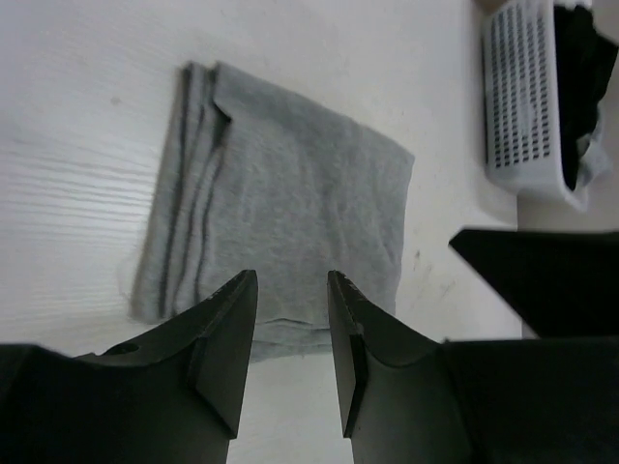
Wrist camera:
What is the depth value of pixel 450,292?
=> 477 millimeters
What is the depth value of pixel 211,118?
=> 231 millimeters
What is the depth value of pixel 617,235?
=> 180 millimeters
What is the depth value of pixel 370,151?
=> 312 millimeters
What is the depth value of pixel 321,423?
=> 301 millimeters
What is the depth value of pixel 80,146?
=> 191 millimeters
